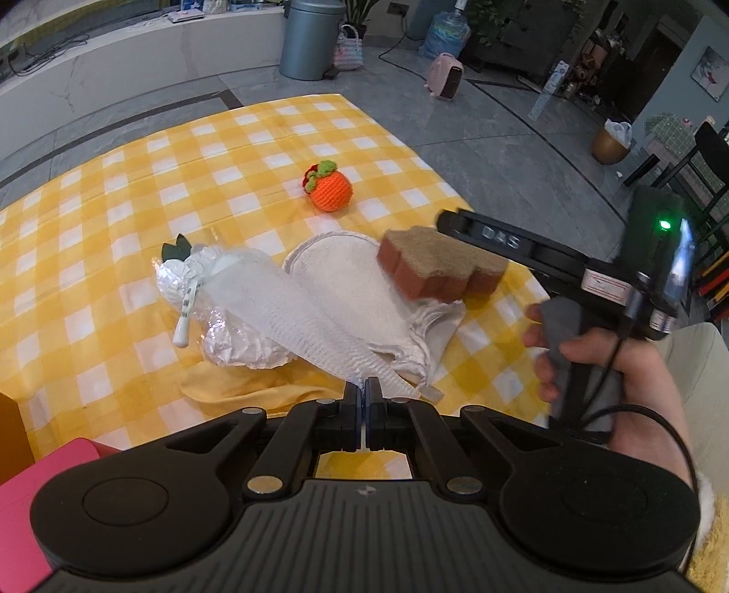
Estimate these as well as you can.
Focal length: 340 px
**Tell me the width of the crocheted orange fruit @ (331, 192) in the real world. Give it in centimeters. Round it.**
about 4 cm

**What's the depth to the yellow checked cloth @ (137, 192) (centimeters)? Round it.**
about 28 cm

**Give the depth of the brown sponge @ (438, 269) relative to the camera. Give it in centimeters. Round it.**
about 26 cm

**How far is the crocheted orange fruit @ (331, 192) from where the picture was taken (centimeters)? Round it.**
about 31 cm

